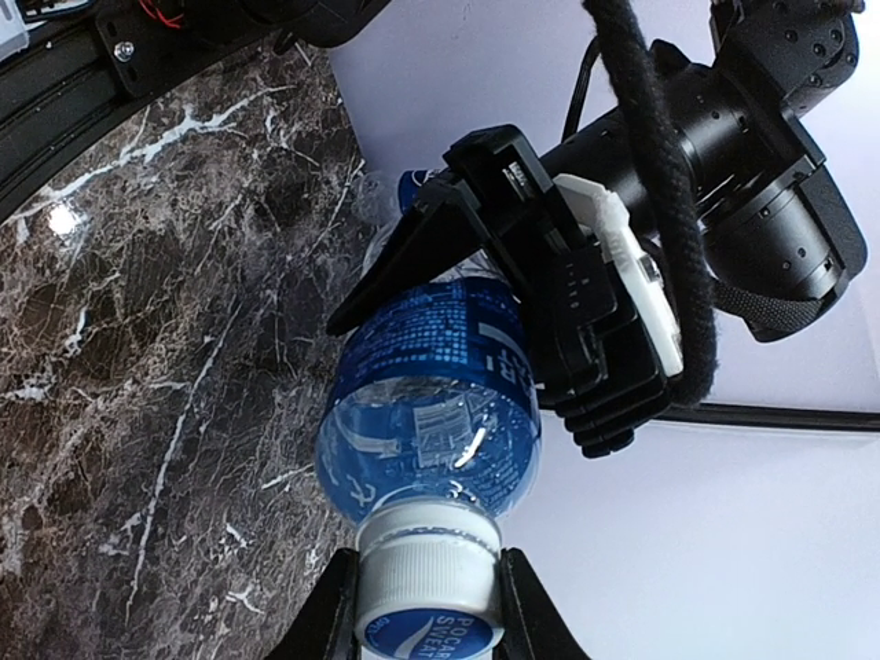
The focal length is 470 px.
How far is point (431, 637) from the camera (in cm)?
7.4
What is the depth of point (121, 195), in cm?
25.7
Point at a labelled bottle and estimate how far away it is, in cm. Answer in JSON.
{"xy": [429, 436], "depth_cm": 10.6}
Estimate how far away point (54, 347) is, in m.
0.221
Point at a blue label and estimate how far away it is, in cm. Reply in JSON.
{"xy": [414, 633], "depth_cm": 7.3}
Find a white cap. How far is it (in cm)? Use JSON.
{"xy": [429, 601], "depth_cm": 7.1}
